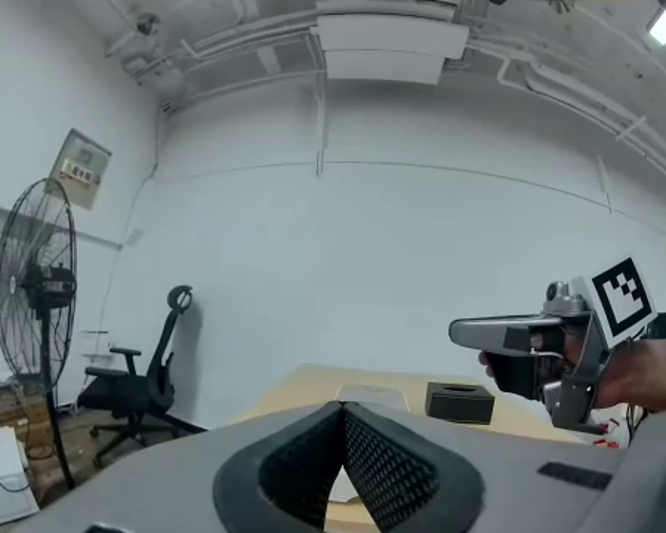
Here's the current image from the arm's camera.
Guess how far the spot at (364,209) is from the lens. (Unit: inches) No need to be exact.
Approximately 56 inches.
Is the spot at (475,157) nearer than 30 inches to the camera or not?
no
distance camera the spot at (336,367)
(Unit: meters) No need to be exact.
About 1.20 meters.
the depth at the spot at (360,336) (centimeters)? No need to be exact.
I'd say 127 centimeters.
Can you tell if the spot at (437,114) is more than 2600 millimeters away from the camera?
no
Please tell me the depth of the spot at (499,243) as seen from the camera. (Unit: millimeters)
The camera is 1251 millimeters from the spot at (499,243).
